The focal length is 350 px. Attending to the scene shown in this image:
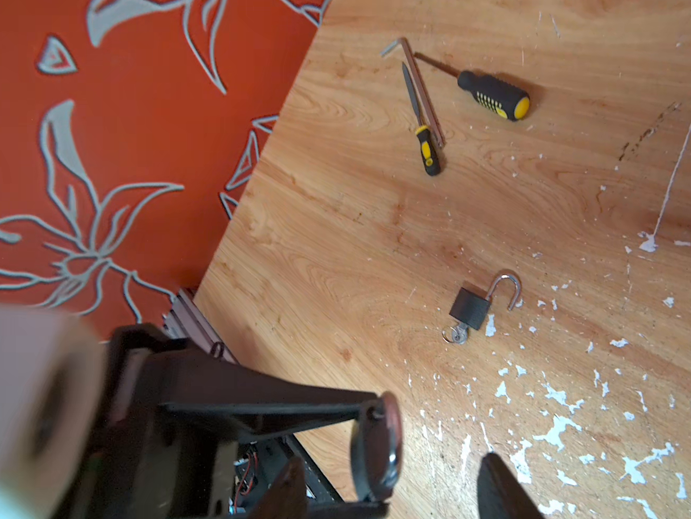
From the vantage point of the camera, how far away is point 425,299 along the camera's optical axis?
1.208 feet

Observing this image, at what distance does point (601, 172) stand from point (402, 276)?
0.214 m

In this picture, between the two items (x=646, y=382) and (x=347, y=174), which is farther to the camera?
(x=347, y=174)

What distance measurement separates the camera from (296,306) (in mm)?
495

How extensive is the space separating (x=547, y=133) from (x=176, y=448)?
0.365 metres

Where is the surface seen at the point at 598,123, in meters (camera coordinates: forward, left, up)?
(0.294, -0.231, 0.116)

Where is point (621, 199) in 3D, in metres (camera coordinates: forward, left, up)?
(0.268, -0.233, 0.047)

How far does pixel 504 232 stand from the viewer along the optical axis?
329 millimetres

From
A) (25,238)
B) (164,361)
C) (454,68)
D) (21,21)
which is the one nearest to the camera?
(164,361)

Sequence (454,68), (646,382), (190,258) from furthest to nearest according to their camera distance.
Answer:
(190,258) > (454,68) > (646,382)

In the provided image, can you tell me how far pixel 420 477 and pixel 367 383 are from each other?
0.103m

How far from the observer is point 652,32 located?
11.09 inches

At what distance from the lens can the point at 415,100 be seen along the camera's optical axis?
0.437 meters

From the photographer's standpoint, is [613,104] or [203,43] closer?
[613,104]

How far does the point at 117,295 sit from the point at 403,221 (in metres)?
0.510

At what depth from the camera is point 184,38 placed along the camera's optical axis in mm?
567

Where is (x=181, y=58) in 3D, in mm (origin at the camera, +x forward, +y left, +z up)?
(575, 235, 278)

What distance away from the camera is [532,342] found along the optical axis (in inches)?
11.36

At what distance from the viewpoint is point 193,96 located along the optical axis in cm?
60.3

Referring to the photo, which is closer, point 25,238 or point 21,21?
point 21,21

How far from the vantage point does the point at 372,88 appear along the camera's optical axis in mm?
499

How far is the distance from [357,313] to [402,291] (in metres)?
0.067

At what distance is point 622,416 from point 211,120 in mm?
663
